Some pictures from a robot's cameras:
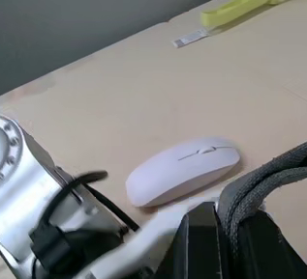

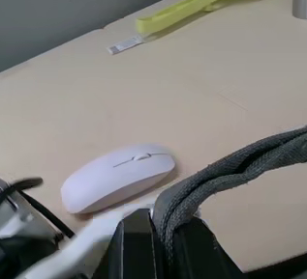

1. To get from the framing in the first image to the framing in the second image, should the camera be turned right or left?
right
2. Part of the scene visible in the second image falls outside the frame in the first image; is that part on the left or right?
right
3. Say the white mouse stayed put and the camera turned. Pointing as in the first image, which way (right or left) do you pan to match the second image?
right
